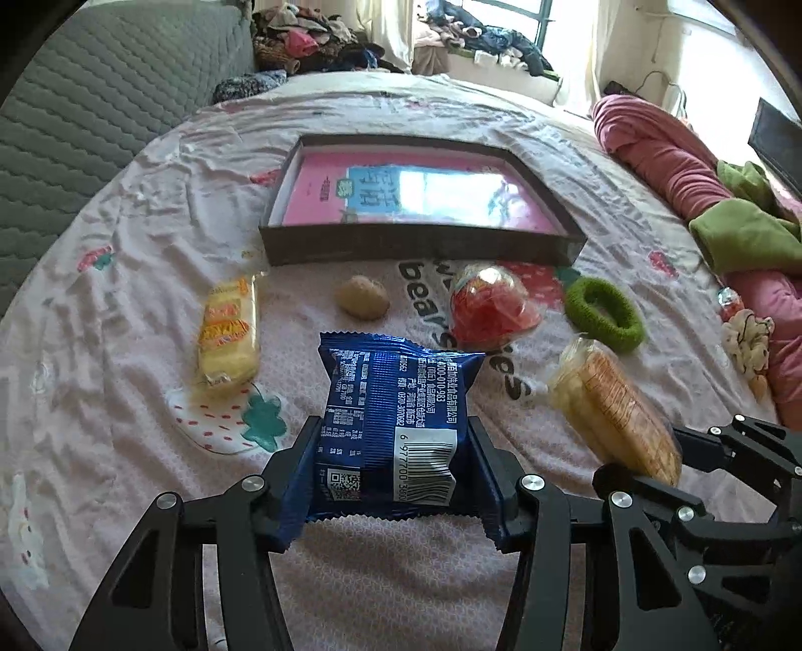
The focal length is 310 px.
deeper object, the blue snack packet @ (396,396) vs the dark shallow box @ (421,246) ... dark shallow box
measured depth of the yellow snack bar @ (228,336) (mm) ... 164
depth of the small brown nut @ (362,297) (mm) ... 208
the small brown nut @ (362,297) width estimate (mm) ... 39
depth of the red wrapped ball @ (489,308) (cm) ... 16.8
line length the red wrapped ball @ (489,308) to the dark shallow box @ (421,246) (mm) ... 107
